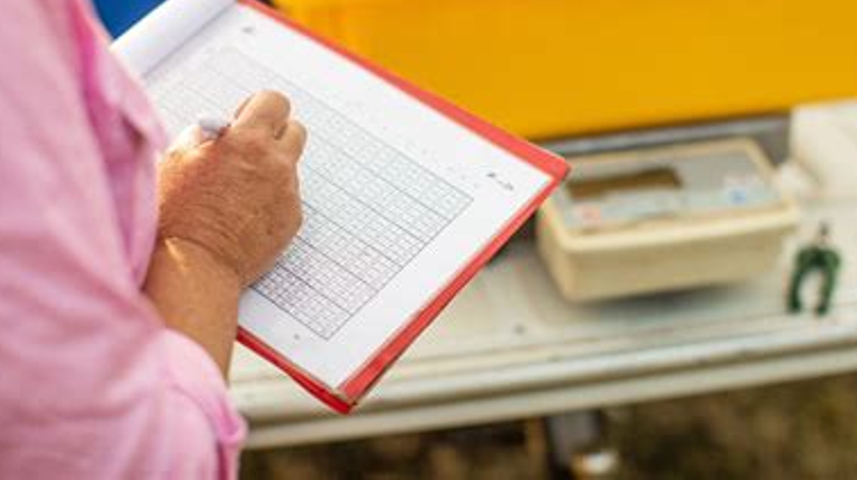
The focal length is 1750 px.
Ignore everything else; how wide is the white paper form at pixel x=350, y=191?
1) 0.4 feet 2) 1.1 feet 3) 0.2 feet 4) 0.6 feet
4) 0.6 feet
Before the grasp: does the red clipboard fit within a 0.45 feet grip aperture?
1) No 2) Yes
1) No
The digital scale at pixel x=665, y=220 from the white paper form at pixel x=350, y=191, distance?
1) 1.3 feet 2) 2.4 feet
1) 1.3 feet
